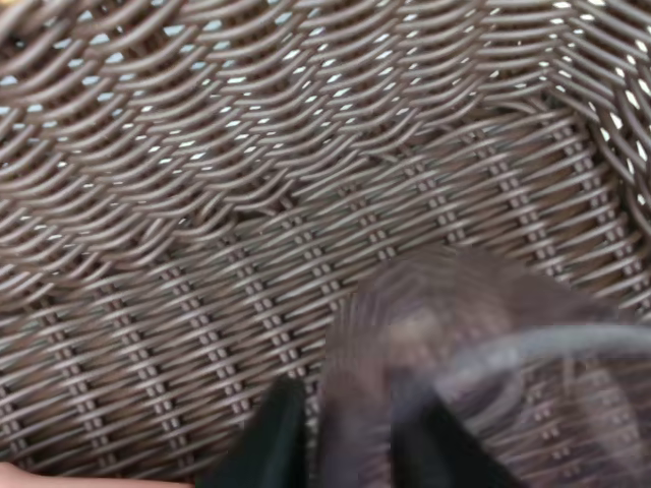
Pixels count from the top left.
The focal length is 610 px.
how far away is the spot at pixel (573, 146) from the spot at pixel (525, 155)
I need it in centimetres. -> Approx. 1.7cm
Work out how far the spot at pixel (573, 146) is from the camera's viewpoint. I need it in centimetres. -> Approx. 22.2cm
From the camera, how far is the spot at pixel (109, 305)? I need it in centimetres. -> Approx. 22.7cm
